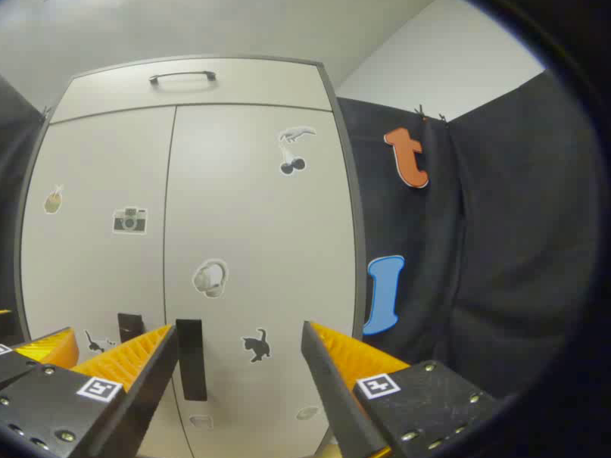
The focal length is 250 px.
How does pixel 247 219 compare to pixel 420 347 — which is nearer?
pixel 247 219

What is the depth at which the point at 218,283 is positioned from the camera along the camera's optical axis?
0.230 metres

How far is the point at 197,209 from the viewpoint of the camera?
0.236 metres

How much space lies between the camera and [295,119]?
29.5 cm

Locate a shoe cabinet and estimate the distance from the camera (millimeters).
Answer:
(207, 212), 239 millimeters

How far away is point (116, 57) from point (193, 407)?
1937mm

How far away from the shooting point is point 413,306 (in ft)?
1.886

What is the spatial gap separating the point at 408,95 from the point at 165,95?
118.5cm

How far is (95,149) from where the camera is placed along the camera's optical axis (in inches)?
8.10

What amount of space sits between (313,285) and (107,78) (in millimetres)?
484

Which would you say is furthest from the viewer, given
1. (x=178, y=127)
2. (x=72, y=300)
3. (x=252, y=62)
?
(x=252, y=62)

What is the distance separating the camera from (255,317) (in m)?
0.235

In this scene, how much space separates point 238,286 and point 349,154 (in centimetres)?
22.9

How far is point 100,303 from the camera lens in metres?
0.182

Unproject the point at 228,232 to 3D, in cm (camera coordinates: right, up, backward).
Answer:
(-8.0, -0.4, -24.2)

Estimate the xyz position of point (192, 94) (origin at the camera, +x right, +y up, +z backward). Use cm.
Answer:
(-14.3, 21.7, -26.3)

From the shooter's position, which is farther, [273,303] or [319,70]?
[319,70]

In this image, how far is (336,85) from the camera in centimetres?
159.8
